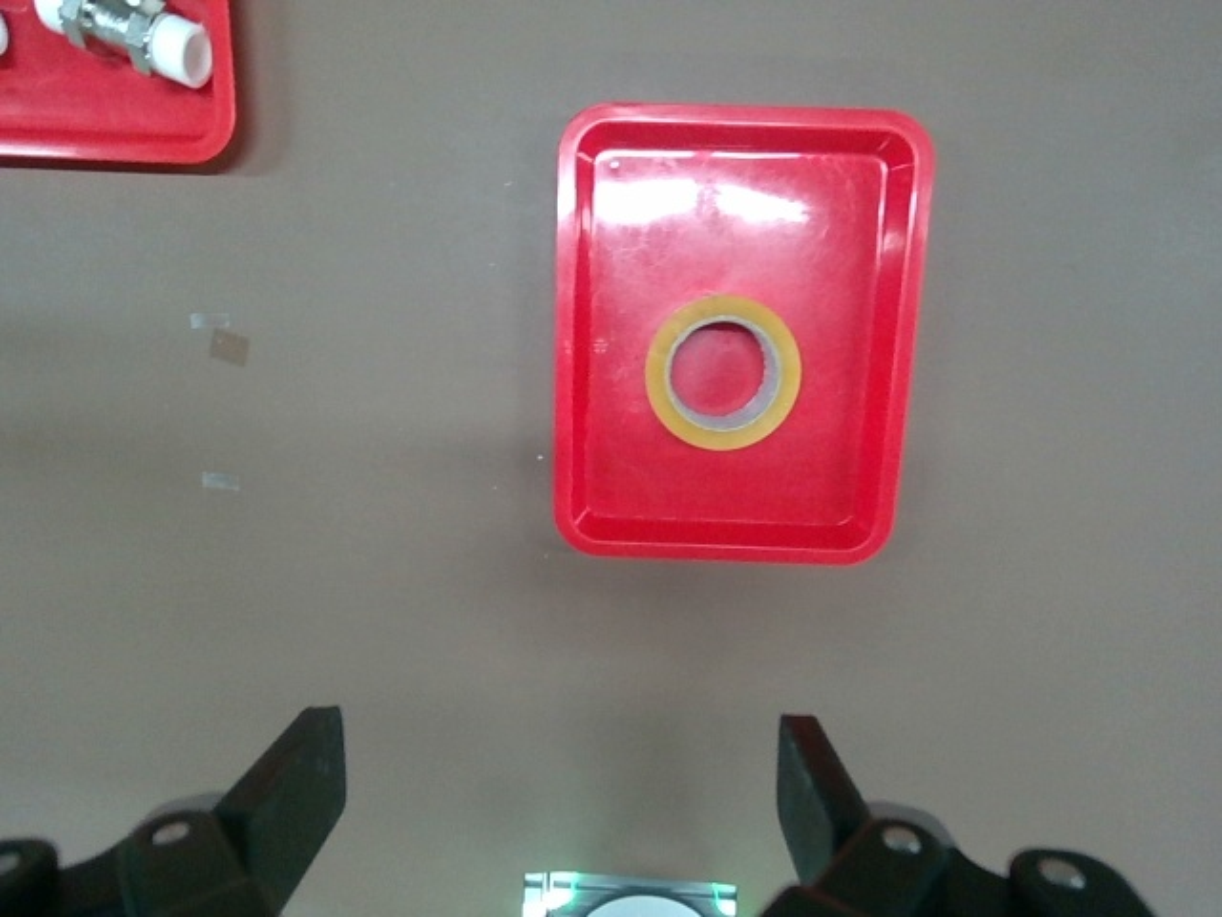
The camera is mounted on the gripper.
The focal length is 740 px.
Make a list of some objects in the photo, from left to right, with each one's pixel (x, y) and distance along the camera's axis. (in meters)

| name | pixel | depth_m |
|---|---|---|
| red plastic tray | [58, 100] | 0.548 |
| yellow tape roll | [778, 394] | 0.538 |
| red plastic tray | [818, 216] | 0.550 |

